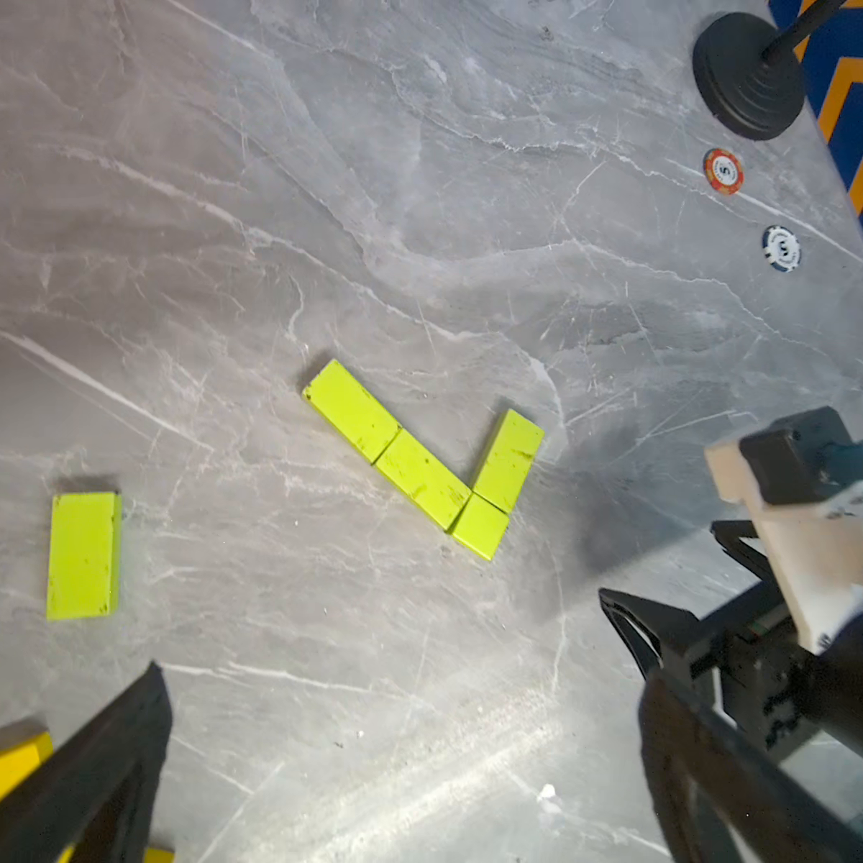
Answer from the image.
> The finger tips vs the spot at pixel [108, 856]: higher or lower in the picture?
Higher
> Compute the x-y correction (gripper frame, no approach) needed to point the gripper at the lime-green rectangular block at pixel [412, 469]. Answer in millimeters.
2 mm right, 72 mm down
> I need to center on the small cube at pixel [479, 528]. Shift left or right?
Right
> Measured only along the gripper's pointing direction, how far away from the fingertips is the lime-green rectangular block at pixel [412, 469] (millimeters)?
197 mm
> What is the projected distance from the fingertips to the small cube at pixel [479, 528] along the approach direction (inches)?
7 in
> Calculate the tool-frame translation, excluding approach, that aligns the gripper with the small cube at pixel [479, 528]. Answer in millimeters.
45 mm right, 106 mm down
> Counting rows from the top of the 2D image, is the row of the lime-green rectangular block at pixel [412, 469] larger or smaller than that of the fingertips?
Smaller
